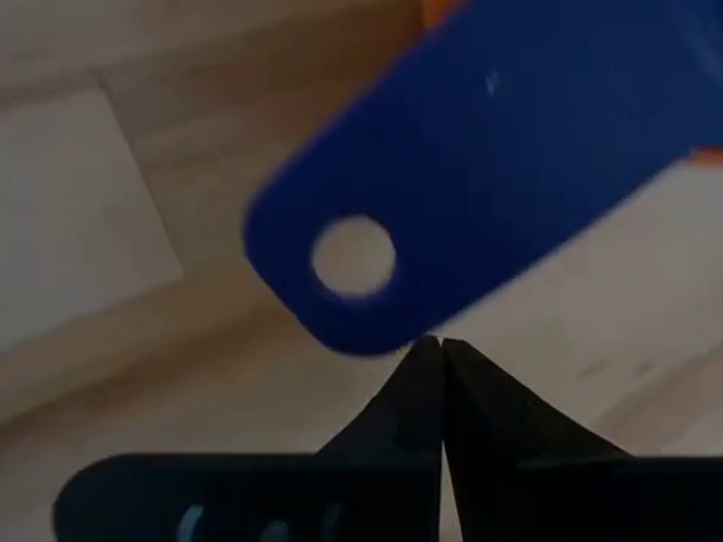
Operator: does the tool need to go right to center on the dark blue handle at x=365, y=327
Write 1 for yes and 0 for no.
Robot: 0
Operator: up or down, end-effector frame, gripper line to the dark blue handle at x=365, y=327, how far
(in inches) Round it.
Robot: Move 1 inch up.
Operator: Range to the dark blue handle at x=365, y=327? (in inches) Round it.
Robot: Maybe 3 inches.
